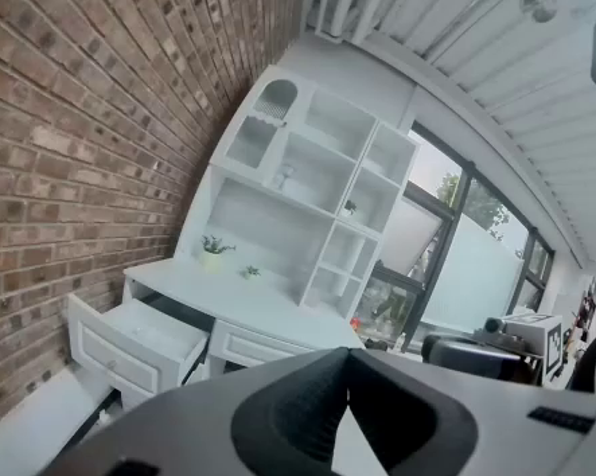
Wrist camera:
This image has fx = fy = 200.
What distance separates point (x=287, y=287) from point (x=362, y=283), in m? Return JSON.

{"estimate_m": 0.47}

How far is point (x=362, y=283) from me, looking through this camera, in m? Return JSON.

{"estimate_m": 1.05}

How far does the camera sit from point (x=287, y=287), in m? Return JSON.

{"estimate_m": 1.25}

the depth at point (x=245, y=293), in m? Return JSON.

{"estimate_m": 0.95}

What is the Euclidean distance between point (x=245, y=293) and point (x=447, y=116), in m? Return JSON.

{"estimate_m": 2.22}

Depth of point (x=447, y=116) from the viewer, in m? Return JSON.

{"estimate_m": 1.44}

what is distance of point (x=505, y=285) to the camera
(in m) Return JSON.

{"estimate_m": 1.84}

